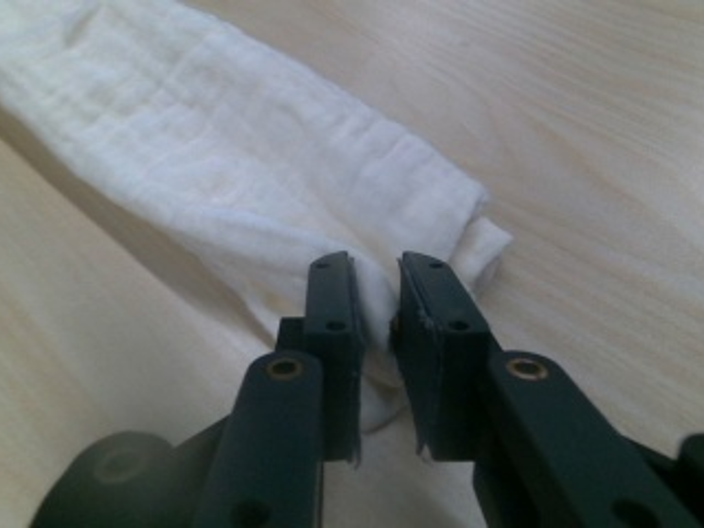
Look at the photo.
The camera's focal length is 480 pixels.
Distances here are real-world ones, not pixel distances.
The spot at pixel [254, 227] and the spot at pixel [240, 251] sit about 0.3in from each other.
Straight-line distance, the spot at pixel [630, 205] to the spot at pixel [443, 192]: 2.4in.
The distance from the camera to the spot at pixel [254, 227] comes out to 4.4in.
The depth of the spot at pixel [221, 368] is 4.6in.
